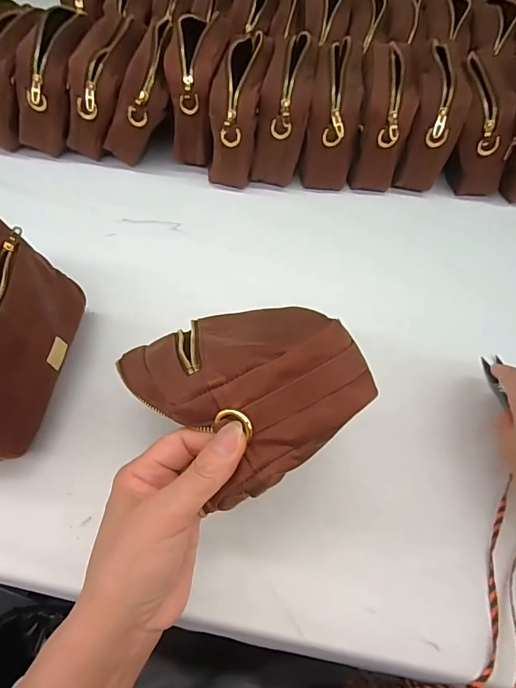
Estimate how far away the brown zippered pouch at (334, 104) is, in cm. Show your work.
Opposite edges: (348, 36), (321, 190)
Actual size ≈ 20.5 cm
Size in pixels = sqrt((348 - 321)^2 + (190 - 36)^2) = 156 px
Focal length ≈ 420 px
Depth = focal length * actual size / size in pixels = 420 * 20.5 / 156 = 55.2 cm
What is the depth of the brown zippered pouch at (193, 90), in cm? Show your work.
Opposite edges: (218, 14), (193, 166)
Actual size ≈ 20.3 cm
Size in pixels = sqrt((218 - 193)^2 + (166 - 14)^2) = 154 px
Depth = focal length * actual size / size in pixels = 420 * 20.3 / 154 = 55.4 cm
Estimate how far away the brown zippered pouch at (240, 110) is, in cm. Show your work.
Opposite edges: (256, 31), (229, 187)
Actual size ≈ 20.3 cm
Size in pixels = sqrt((256 - 229)^2 + (187 - 31)^2) = 158 px
Depth = focal length * actual size / size in pixels = 420 * 20.3 / 158 = 54.0 cm
